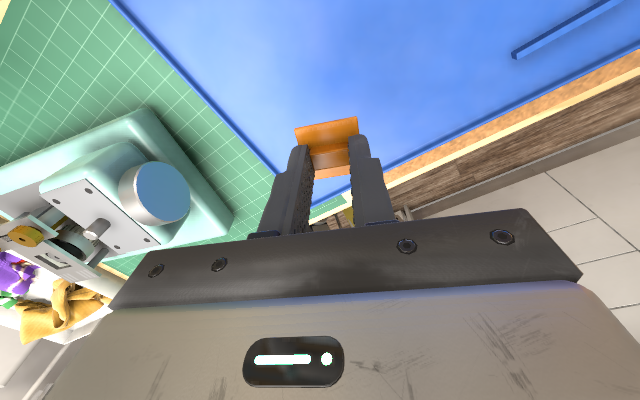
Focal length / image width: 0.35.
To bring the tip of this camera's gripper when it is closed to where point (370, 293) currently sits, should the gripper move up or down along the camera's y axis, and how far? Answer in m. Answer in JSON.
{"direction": "down", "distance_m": 0.048}

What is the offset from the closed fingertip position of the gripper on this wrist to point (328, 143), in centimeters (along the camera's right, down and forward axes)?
(-0.1, -0.6, -0.1)

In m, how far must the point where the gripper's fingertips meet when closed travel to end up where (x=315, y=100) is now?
0.113

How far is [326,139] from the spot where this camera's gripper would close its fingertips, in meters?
0.009

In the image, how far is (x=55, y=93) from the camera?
9.89 inches

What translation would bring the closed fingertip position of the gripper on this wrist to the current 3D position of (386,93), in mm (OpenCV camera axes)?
(57, -73, 80)

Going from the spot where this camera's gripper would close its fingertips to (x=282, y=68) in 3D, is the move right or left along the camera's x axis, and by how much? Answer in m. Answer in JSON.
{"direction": "left", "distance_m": 0.041}

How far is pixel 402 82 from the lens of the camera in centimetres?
22.4

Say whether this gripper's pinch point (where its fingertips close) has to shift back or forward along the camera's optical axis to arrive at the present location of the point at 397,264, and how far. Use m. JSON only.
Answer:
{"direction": "back", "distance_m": 0.094}

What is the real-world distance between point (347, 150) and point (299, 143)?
3.1 cm

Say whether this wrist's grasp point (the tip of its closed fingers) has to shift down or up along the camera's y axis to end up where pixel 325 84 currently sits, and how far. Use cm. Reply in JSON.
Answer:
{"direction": "up", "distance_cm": 8.0}

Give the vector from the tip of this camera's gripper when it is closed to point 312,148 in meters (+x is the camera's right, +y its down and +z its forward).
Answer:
(-0.011, -0.003, -0.001)

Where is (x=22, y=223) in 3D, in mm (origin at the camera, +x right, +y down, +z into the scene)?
(-312, 25, 254)

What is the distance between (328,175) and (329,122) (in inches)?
1.43

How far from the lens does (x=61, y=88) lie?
0.812 ft

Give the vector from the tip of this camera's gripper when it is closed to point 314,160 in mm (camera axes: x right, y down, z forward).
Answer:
(-10, 5, -5)

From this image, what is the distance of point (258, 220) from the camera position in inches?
14.00

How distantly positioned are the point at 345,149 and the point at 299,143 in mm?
29

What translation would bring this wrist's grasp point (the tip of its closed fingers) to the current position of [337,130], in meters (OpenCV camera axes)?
(0.004, -0.013, -0.007)

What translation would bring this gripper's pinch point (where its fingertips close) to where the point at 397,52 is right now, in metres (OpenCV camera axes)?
(0.060, -0.099, 0.059)
